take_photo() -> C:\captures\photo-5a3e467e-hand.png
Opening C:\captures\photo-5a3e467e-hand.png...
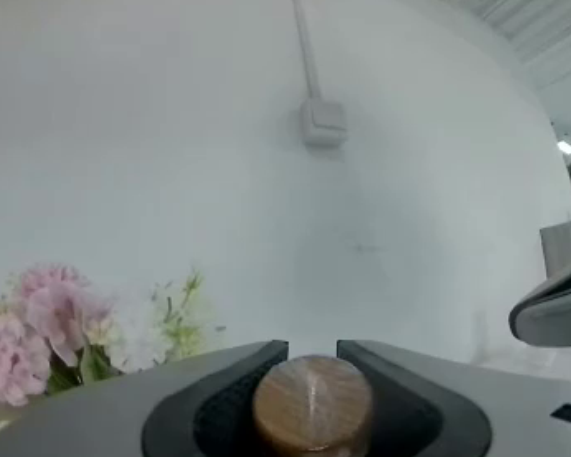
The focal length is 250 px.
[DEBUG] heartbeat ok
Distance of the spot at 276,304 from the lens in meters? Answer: 0.418
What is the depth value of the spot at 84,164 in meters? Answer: 0.366
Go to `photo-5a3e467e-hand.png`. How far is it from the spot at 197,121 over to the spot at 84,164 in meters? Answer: 0.214
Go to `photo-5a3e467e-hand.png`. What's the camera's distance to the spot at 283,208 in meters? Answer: 0.454
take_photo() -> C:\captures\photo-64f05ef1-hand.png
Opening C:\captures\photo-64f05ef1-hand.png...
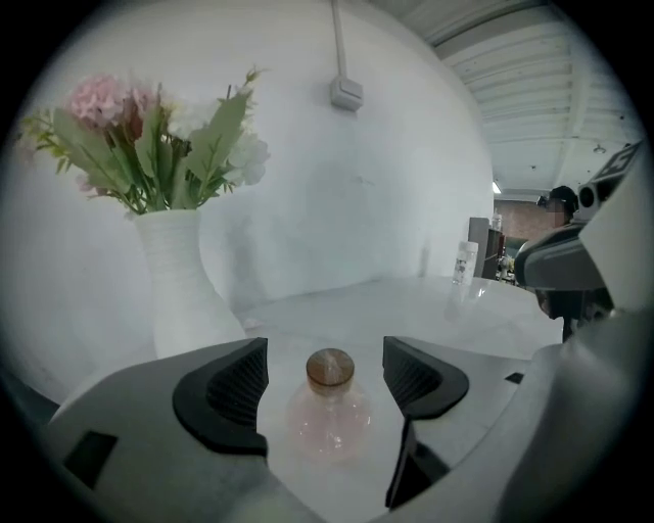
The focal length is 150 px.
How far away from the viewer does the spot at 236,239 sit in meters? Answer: 0.316
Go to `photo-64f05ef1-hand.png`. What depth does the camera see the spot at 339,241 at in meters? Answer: 0.426
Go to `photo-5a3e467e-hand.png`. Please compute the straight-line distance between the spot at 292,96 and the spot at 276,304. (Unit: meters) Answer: 0.430
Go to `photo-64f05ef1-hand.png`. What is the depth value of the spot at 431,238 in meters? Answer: 0.624
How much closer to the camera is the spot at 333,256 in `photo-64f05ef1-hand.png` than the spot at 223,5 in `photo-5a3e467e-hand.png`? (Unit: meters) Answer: 0.075
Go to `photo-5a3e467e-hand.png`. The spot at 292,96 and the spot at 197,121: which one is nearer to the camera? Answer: spot at 197,121
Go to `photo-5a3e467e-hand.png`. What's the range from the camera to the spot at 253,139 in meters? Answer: 0.461
